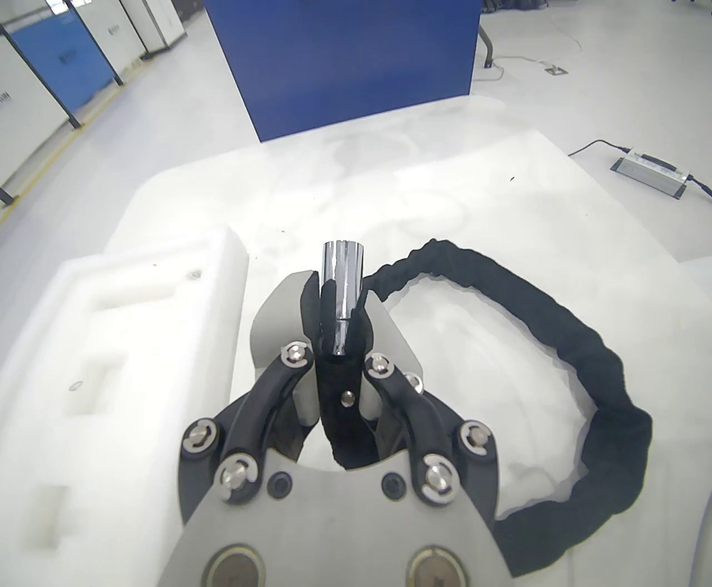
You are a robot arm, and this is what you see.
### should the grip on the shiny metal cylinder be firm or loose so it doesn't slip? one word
Firm

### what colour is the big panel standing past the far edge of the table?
The big panel is blue.

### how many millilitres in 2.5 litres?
There are 2500 millilitres in 2.5 litres.

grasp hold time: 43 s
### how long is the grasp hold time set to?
The grasp hold time is 43 s.

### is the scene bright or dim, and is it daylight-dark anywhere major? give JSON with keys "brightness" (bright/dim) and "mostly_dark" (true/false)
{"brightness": "bright", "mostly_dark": false}

### I want to know how far the white foam tray at (166,266) is from the camera. (Unit: centimetres) Answer in JSON.
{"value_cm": 25.6}

### What distance is the shiny silver lock cylinder at (342,289) from the camera at, in centimetres? Answer in JSON.
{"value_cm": 11.2}

